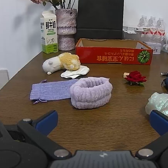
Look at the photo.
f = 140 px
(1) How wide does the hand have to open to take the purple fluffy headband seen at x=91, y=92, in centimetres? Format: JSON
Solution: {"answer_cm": 9.1}
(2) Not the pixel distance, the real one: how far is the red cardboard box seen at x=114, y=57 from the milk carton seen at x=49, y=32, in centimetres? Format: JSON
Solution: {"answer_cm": 38.0}
